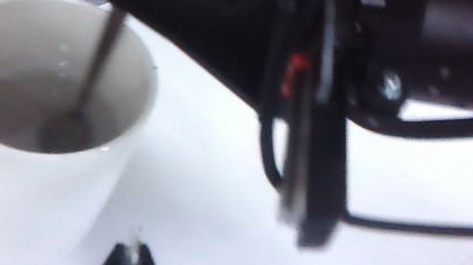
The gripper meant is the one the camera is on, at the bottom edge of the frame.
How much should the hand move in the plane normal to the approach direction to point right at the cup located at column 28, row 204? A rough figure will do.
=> Left 5 cm, down 7 cm.
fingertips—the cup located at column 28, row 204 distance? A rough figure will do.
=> ~11 cm.
